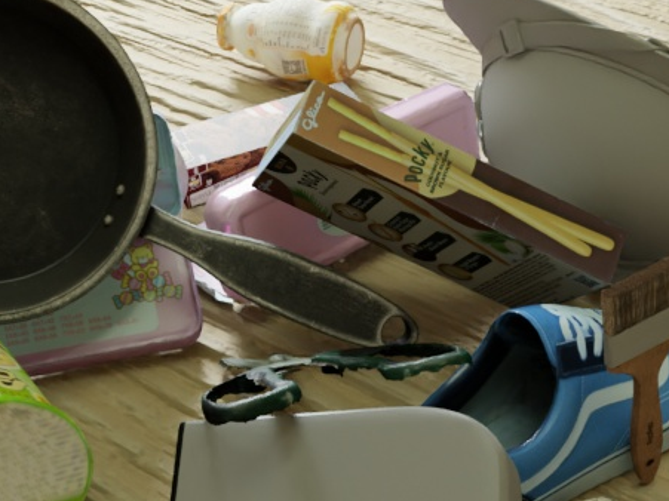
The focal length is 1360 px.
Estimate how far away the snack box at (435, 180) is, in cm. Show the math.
Edges: (278, 130), (598, 289)
Actual span ≈ 19.8 cm
Apparent span = √((598 − 278)² + (289 − 130)²) = 357 px
Depth = focal length × actual span / apparent span = 1360 × 19.8 / 357 = 75.4 cm
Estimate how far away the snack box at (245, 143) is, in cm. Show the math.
Edges: (170, 131), (304, 93)
Actual span ≈ 9.7 cm
Apparent span = √((304 − 170)² + (131 − 93)²) = 139 px
Depth = focal length × actual span / apparent span = 1360 × 9.7 / 139 = 94.9 cm
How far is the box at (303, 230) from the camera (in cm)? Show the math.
Edges: (194, 272), (478, 135)
Actual span ≈ 20.2 cm
Apparent span = √((478 − 194)² + (272 − 135)²) = 315 px
Depth = focal length × actual span / apparent span = 1360 × 20.2 / 315 = 87.2 cm
